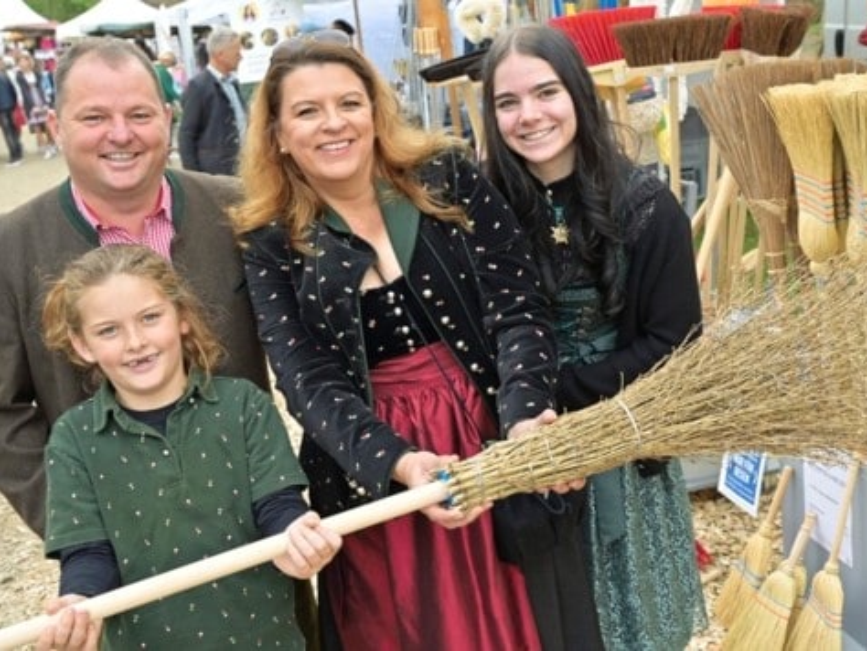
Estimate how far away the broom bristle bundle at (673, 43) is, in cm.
321.3
